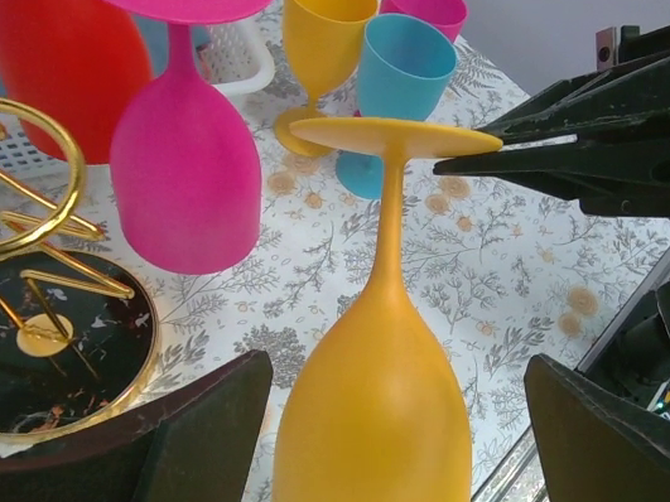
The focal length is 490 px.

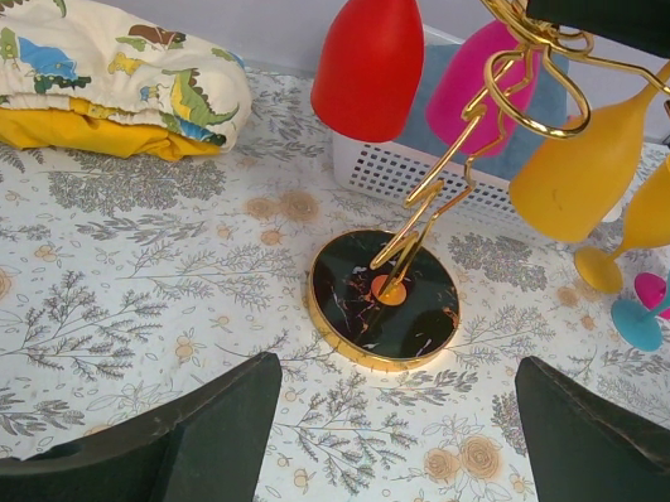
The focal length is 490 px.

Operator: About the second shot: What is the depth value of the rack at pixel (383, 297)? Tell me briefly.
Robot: 47 centimetres or so.
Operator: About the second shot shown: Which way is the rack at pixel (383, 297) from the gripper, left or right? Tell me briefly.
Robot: From what I can see, left.
